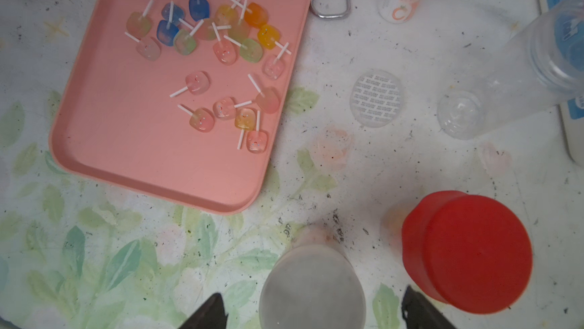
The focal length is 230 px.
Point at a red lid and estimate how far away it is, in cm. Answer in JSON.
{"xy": [478, 254], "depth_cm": 13.1}
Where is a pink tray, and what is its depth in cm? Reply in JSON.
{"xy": [124, 139], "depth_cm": 24.1}
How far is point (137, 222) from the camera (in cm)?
23.5
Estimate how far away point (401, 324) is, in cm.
22.6
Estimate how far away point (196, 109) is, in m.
0.242
